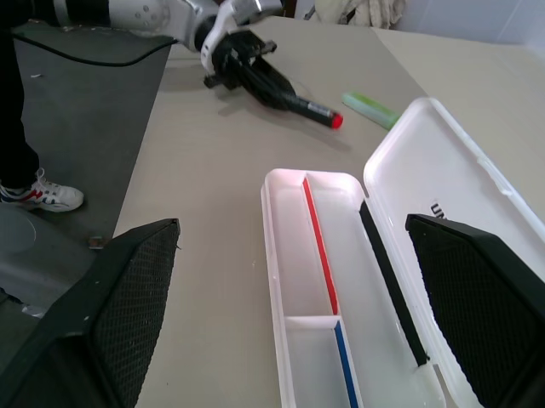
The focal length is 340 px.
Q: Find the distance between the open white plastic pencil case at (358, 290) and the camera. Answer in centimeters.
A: About 23.5 cm from the camera.
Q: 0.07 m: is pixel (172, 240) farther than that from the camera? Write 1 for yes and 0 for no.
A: 1
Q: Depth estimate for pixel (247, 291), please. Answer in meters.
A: Its depth is about 0.230 m.
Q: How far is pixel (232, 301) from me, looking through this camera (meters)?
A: About 0.224 m from the camera.
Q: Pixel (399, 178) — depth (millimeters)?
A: Depth: 266 mm.
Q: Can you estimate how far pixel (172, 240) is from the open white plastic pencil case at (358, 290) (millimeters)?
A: ~177 mm
